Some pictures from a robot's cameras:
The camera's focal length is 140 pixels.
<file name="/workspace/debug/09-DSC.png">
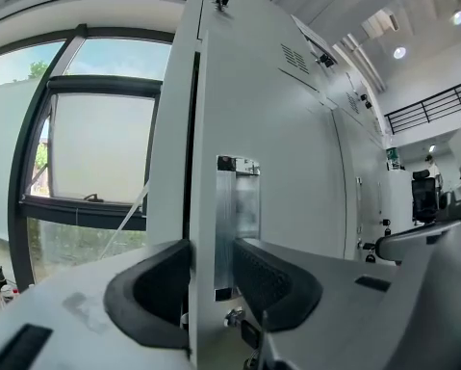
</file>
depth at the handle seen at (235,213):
11 cm
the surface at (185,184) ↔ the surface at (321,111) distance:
26 cm
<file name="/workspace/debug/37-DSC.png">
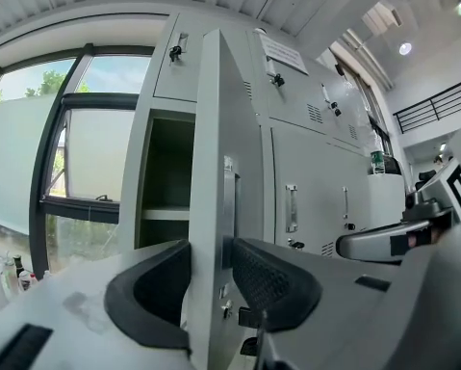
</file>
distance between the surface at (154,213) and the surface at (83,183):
105 cm
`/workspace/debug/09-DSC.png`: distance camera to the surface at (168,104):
11 cm
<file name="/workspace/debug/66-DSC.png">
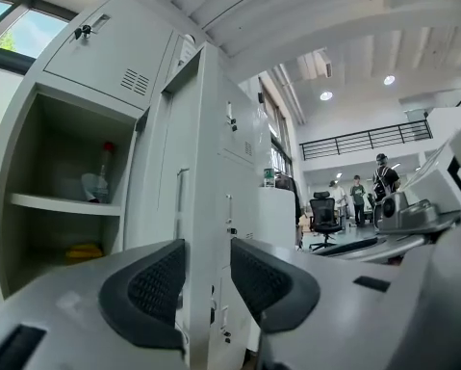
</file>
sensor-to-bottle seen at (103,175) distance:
41 cm
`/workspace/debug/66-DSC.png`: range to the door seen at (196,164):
10 cm
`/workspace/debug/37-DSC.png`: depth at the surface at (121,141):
87 cm
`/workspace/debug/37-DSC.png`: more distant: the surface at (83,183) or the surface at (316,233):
The surface at (83,183)
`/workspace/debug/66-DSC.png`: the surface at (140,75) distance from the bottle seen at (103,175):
38 cm
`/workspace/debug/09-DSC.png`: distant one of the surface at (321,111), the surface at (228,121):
The surface at (321,111)
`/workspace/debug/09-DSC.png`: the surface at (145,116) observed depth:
79 cm
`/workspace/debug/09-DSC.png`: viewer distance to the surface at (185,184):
12 cm
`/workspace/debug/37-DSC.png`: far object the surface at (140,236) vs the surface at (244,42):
The surface at (244,42)
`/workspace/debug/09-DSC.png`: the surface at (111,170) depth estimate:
71 cm
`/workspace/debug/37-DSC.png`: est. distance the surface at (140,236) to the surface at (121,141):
98 cm
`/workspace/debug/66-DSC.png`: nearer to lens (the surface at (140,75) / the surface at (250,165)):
The surface at (140,75)
